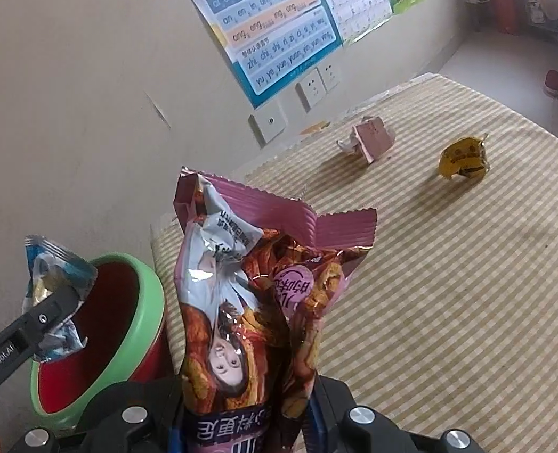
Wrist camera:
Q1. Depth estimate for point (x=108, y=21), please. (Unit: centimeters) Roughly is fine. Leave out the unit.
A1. 44

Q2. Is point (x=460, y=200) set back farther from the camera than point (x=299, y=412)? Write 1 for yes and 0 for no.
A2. 1

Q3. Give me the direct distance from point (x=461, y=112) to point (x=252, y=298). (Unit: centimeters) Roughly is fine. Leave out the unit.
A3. 44

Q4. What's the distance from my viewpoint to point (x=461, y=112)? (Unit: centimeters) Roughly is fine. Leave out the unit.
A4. 39

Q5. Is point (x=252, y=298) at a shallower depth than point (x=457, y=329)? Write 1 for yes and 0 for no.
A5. 1

